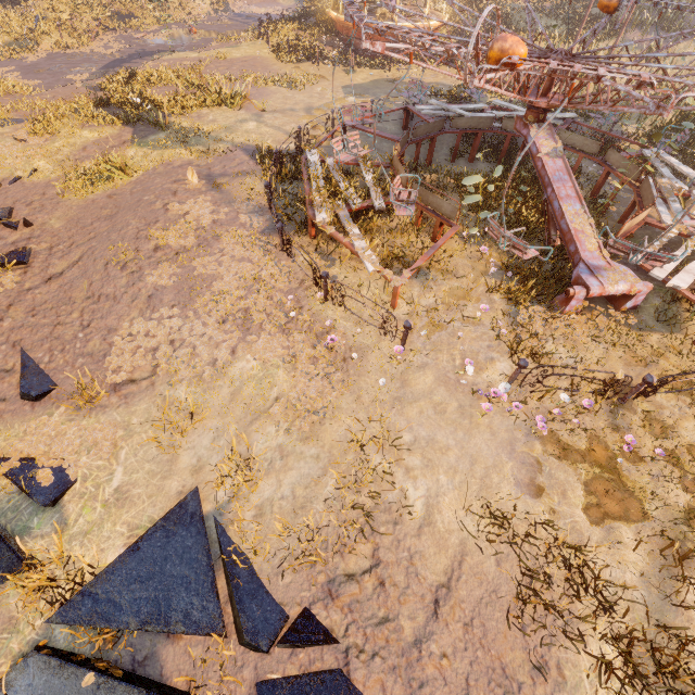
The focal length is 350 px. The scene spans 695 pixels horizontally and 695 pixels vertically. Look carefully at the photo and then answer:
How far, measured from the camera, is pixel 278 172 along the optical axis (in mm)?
10797

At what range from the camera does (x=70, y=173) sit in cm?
1103

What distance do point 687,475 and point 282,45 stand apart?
2633 centimetres

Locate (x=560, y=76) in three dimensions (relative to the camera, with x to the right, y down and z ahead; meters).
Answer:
(2.91, -3.69, 4.74)

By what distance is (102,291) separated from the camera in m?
7.70

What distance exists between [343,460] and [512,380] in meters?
3.22

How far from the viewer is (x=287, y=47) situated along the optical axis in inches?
798

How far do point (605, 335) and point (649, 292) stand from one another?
2.17m

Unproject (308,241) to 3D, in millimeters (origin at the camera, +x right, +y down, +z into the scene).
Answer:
(-972, -2668, 8758)

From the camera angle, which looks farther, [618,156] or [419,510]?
[618,156]

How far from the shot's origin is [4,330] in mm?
7027

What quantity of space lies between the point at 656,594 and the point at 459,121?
1309cm

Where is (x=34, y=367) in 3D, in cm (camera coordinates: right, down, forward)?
(-583, 37, 647)

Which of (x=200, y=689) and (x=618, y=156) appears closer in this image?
(x=200, y=689)

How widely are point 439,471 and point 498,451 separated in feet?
3.50

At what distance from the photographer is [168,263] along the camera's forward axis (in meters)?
7.96

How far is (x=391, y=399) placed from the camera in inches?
236

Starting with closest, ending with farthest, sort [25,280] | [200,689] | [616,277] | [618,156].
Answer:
[200,689], [616,277], [25,280], [618,156]

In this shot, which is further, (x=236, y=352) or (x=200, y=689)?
(x=236, y=352)

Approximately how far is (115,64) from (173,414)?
24.1 metres

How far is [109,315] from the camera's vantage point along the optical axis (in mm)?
7363

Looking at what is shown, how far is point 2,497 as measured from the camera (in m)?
5.08

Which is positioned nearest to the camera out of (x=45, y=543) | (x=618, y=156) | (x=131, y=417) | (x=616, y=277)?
(x=45, y=543)
